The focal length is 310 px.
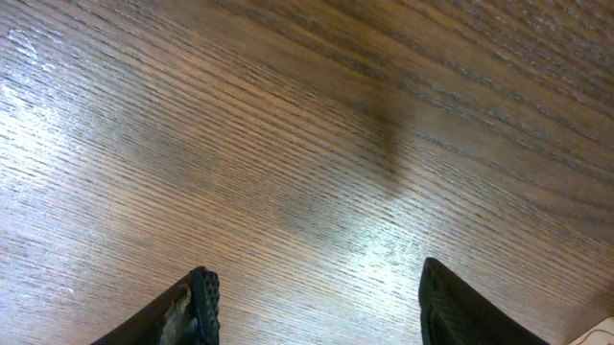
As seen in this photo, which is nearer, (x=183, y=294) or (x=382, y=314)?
(x=183, y=294)

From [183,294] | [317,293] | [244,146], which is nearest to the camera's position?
[183,294]

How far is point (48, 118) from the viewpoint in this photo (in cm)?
9.7

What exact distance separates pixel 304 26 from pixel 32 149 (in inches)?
3.84

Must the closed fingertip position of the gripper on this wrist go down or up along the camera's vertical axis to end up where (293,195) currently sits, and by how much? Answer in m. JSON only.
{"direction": "up", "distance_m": 0.026}

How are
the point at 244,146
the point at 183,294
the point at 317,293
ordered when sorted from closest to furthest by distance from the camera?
1. the point at 183,294
2. the point at 244,146
3. the point at 317,293

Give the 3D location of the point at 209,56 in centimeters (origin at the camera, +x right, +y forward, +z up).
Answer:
(-2.8, 8.7, 3.3)

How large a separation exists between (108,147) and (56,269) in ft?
0.229

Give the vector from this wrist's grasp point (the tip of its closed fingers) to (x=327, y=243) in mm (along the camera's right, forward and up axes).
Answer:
(9, 25, 7)

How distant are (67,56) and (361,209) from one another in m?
0.102

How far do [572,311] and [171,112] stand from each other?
18.3 centimetres

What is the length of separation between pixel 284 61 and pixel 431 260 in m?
0.077

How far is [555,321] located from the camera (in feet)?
0.460

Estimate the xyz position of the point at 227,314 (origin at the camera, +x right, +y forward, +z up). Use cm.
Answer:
(-3.7, 14.2, -6.5)

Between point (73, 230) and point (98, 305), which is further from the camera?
point (98, 305)

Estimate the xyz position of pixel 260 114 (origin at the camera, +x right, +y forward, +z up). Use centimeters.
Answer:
(-1.4, 9.5, 1.8)

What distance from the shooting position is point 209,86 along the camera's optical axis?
91mm

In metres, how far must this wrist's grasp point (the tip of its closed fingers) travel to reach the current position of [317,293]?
0.043

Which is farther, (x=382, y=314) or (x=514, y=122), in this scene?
(x=382, y=314)

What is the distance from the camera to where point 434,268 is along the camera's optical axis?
90mm

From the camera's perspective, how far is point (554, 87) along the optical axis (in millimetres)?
89

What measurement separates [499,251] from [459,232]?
0.066 ft

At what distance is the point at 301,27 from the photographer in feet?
0.272

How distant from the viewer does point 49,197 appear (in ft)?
0.366

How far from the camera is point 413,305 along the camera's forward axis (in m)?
0.137

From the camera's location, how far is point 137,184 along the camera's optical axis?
4.25 inches

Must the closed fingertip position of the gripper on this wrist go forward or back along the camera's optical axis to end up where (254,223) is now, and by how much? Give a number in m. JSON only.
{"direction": "forward", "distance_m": 0.021}
